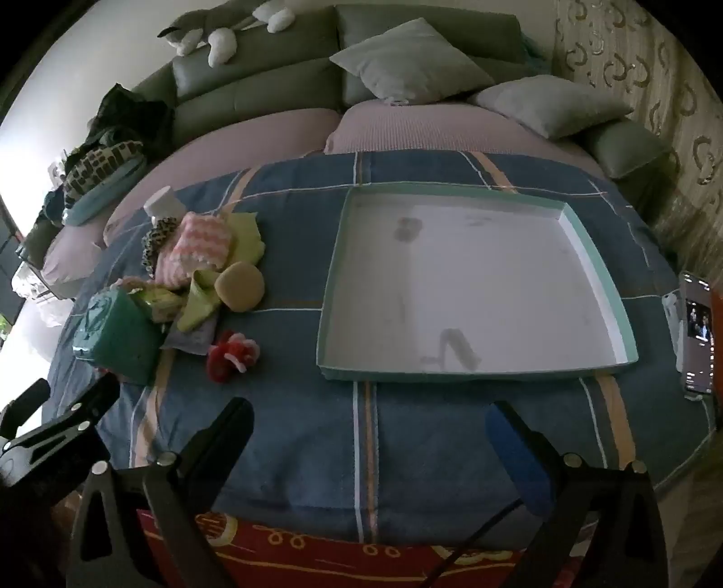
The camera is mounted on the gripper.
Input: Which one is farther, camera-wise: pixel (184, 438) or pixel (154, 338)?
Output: pixel (154, 338)
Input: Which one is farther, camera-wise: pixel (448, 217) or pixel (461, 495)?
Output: pixel (448, 217)
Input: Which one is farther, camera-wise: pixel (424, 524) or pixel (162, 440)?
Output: pixel (162, 440)
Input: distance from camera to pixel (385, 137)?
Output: about 0.521 meters
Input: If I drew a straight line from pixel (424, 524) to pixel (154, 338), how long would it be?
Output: about 0.318 meters
